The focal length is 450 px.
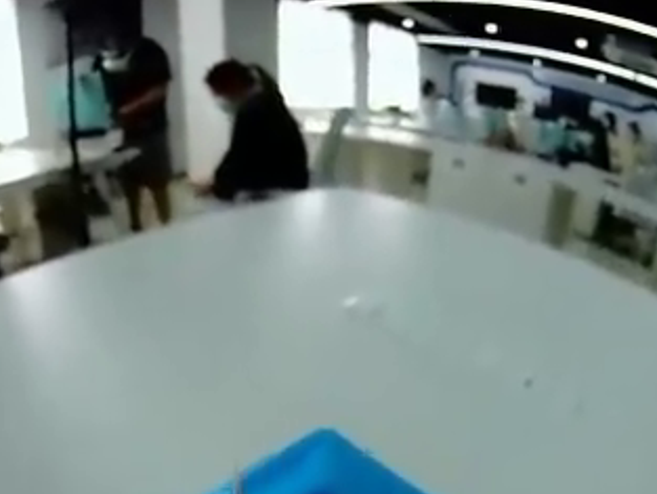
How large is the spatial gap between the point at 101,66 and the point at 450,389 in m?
2.016

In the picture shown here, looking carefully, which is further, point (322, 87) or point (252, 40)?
point (322, 87)

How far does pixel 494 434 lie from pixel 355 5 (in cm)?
505.6

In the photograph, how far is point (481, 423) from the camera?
1.200ft

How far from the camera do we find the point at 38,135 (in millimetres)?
3025

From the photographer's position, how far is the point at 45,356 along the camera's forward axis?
398mm

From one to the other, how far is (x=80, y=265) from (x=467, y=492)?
63.4 centimetres

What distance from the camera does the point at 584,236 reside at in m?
3.296

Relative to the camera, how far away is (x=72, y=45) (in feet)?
4.774

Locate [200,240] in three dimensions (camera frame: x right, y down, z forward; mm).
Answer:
(-221, -14, 758)

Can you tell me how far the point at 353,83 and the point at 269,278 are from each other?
4548 mm

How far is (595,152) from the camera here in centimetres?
377.3

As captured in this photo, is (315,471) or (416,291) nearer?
(315,471)

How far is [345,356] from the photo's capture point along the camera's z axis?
1.479 feet

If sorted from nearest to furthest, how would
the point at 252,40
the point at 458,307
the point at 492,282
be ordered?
1. the point at 458,307
2. the point at 492,282
3. the point at 252,40

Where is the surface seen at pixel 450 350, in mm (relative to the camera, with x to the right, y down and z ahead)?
(139, 108, 480)

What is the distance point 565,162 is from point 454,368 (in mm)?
4384

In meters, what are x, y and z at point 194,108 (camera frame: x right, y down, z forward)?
(-1.033, -1.177, 3.444)

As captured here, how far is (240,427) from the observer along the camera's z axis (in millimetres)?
336

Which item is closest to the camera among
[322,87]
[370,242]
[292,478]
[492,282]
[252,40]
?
[292,478]

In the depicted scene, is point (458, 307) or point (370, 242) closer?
point (458, 307)

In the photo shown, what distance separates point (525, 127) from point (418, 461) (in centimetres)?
451.8

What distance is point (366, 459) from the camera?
248 millimetres
